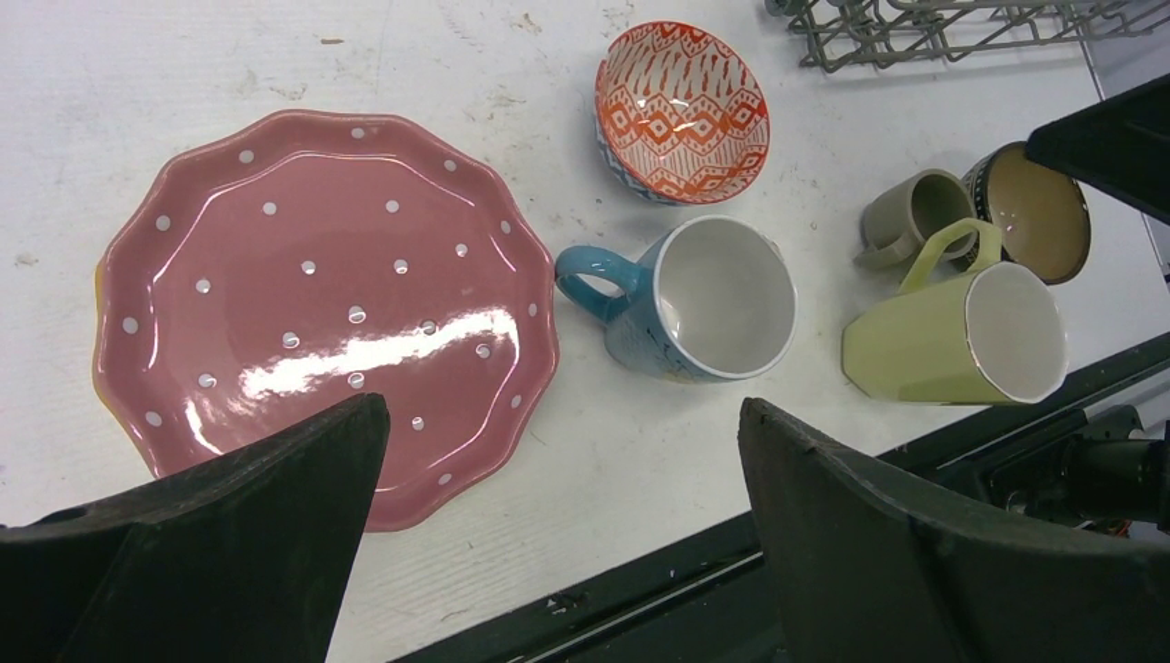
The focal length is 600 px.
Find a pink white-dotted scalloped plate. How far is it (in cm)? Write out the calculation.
Position in the image: (327, 265)
Endpoints: (106, 253), (555, 366)
Size in the image = sqrt((555 - 106)^2 + (366 - 253)^2) = 463 px
Real size: about 19.8 cm
Distance from the camera = focal length * real size / size in the image = 600 * 19.8 / 463 = 25.7 cm
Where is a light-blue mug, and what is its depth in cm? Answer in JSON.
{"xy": [696, 318], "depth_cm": 36.9}
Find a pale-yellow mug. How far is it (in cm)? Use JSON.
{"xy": [960, 341], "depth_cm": 33.4}
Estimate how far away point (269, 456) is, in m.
0.099
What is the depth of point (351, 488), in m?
0.126
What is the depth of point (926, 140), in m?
0.503
